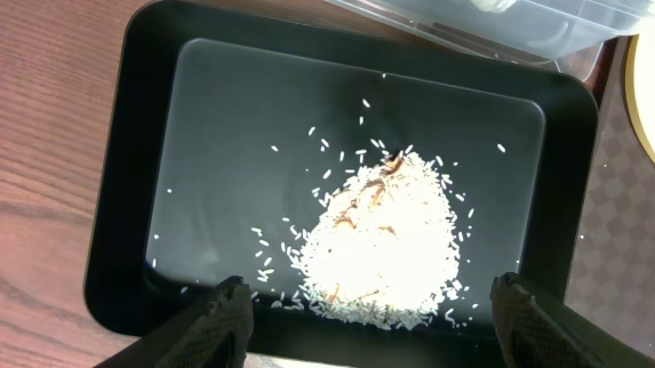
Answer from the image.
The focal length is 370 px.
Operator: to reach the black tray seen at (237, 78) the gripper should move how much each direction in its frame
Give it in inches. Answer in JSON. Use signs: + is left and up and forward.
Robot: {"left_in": 3.3, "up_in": 0.6, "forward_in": 6.6}
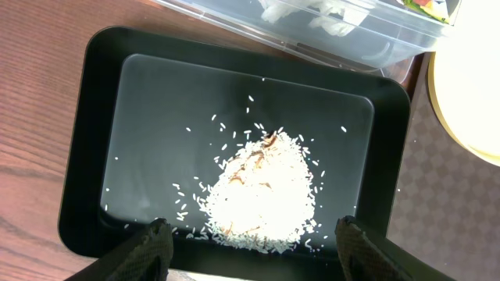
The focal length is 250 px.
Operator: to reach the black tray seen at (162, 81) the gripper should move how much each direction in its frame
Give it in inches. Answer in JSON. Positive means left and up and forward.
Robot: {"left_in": 3.3, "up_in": 0.7, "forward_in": 6.6}
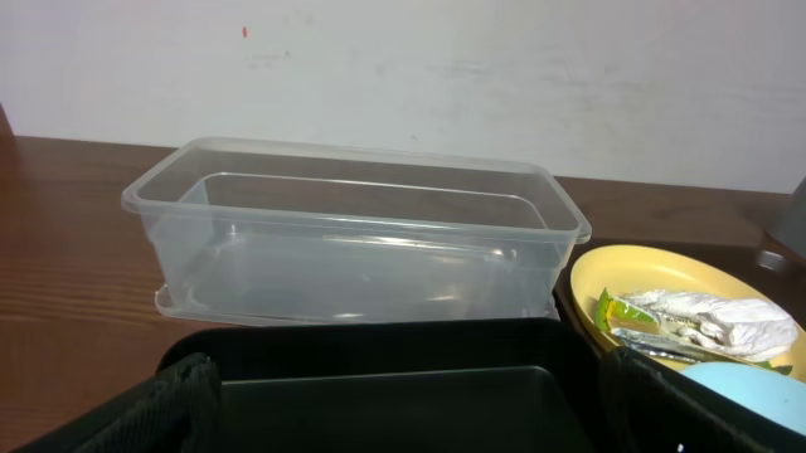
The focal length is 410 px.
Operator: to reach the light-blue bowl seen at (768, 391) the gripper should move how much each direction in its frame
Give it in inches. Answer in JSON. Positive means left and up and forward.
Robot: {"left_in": -8.7, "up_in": -4.9, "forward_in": 4.2}
